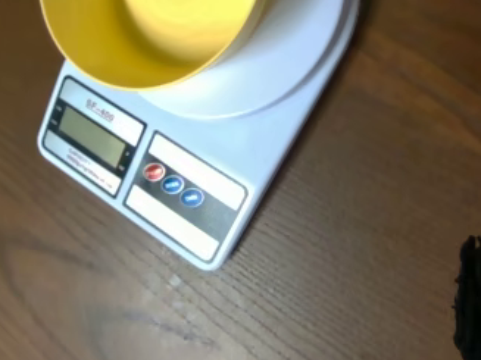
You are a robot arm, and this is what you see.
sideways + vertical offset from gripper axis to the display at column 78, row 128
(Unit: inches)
3.2 inches to the left; 2.1 inches down
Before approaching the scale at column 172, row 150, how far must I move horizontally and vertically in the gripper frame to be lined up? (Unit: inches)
0.7 inches to the left; 2.1 inches down
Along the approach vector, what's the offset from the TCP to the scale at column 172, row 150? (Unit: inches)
7.2 inches
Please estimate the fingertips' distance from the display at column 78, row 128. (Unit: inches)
9.1 inches
